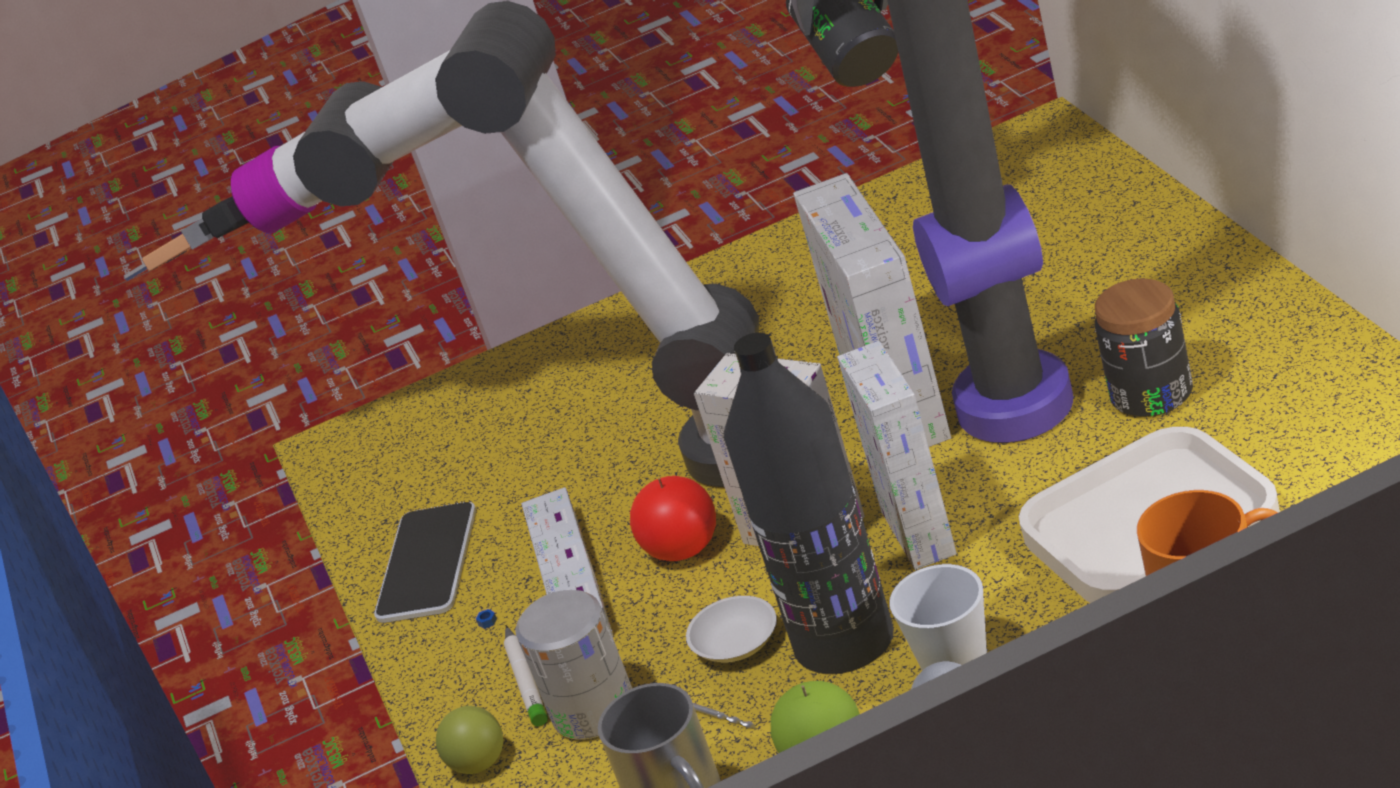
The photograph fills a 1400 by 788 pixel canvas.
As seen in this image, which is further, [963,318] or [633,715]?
[963,318]

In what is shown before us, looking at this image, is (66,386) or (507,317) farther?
(66,386)

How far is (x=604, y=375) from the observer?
2.42 meters

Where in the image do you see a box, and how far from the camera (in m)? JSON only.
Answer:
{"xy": [897, 454], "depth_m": 1.968}

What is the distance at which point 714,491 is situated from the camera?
2207 millimetres

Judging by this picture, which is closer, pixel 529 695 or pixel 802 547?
pixel 802 547

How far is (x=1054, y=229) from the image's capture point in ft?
7.94

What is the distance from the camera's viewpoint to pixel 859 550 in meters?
1.91

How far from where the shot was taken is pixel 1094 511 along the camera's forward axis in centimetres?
203.1

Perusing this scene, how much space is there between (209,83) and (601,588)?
3091 mm

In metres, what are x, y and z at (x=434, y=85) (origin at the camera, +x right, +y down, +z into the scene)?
(-0.233, -0.271, 2.051)

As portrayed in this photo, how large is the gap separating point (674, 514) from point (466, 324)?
5.960 feet

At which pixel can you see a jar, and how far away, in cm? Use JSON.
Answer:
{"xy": [1142, 348], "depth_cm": 207.3}

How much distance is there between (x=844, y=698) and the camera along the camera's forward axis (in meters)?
1.84

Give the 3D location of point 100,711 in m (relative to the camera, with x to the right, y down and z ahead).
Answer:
(-0.515, 0.273, 2.009)

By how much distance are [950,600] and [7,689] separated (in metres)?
0.75

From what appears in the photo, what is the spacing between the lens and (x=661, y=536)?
2094mm

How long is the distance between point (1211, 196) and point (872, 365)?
56.0cm

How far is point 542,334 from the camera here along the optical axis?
2.52 m
